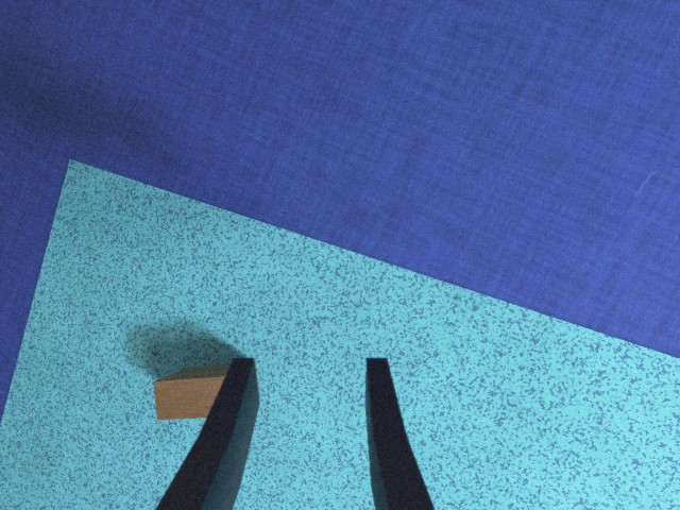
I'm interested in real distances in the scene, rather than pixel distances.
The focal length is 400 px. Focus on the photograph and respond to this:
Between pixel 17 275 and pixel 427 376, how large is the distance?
1.076ft

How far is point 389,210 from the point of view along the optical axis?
247mm

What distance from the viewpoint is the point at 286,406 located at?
262mm

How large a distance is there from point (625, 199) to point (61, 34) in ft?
1.346

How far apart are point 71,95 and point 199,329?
21.0 centimetres

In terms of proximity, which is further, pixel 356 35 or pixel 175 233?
pixel 175 233

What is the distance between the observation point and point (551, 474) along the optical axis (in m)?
0.221

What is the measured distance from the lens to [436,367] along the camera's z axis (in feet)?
0.780

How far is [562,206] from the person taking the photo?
0.730 ft

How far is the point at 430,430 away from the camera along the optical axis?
23.8 cm

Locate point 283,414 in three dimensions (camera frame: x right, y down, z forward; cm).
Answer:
(-3.7, 10.4, 26.2)

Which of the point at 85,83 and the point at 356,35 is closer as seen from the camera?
the point at 356,35

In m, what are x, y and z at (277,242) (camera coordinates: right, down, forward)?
(-0.041, -0.008, 0.265)

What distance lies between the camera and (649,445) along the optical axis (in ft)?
0.687

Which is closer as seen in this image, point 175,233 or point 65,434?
point 175,233

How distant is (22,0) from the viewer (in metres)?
0.326

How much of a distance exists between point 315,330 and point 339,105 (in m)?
0.145
